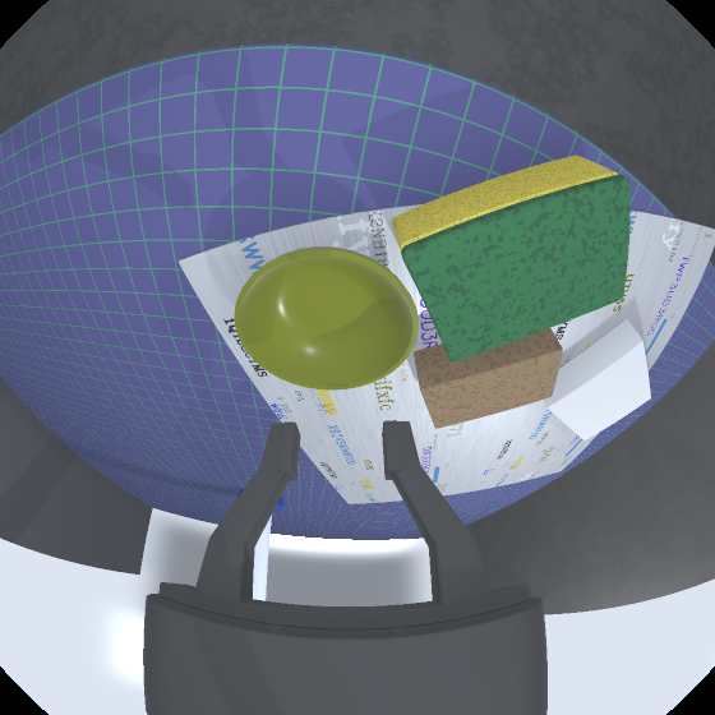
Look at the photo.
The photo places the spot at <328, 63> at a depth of 7.7cm.
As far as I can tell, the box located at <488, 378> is 17.1cm from the camera.
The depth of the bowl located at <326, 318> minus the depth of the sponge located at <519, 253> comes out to 7.4cm.
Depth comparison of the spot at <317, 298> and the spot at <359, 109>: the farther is the spot at <317, 298>.
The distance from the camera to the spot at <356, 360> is 18.5cm.
